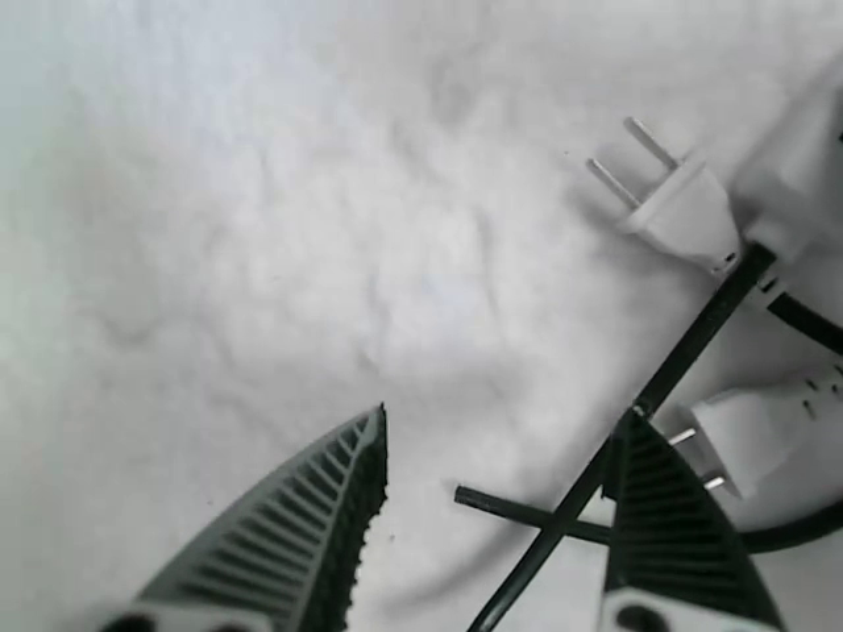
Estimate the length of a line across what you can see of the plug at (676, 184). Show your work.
Real size ≈ 2.0 cm
Edge pixels: (647, 241), (693, 152)
Apparent size = √((693 − 647)² + (241 − 152)²) = 100 px
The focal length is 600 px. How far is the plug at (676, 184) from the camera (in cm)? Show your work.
Depth = focal length × real size / apparent size = 600 × 2.0 / 100 = 12.0 cm
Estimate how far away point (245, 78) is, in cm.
14.1
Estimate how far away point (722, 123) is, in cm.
12.7
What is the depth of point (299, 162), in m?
0.141
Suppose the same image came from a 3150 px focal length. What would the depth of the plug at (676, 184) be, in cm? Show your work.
Depth = focal length × real size / apparent size = 3150 × 2.0 / 100 = 63.0 cm
